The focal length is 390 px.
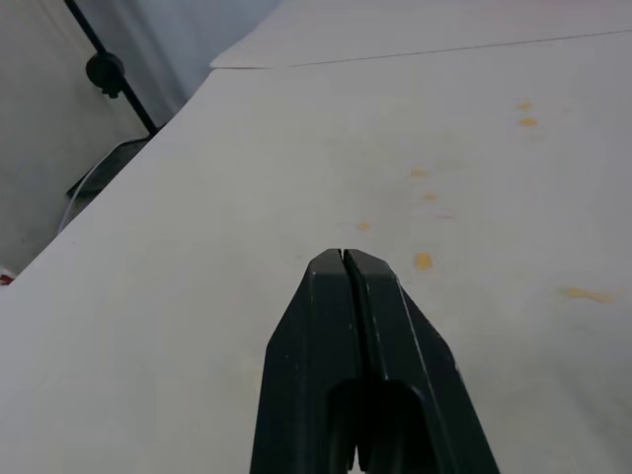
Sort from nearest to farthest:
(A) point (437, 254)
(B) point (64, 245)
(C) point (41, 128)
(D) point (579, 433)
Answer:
(D) point (579, 433), (A) point (437, 254), (B) point (64, 245), (C) point (41, 128)

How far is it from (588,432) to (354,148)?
0.706 feet

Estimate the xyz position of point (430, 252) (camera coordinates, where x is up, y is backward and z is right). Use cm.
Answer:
(-0.8, -19.9, 5.8)

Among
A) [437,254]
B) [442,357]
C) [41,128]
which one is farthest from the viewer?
[41,128]

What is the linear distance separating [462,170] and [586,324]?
11.6cm

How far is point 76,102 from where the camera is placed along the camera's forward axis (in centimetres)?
83.2

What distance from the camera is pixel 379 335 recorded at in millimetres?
64

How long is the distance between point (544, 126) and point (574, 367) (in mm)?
168

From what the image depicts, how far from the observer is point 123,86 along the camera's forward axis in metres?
0.823

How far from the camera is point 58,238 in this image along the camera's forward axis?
311 millimetres

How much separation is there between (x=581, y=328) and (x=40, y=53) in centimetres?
99.7

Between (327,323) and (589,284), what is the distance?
151 millimetres

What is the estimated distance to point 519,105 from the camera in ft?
0.898

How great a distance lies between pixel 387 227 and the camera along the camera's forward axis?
220 mm

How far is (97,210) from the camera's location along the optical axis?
1.065ft

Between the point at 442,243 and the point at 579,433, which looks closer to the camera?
the point at 579,433

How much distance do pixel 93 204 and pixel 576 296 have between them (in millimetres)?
351

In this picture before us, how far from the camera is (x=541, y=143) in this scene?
238 mm

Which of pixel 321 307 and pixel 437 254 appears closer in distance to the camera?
pixel 321 307

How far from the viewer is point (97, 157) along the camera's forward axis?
871mm

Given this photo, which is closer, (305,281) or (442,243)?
(305,281)

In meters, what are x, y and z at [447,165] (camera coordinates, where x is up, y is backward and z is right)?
(0.045, -0.246, 0.083)

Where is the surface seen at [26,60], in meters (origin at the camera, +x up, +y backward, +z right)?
(0.349, -0.762, -0.573)
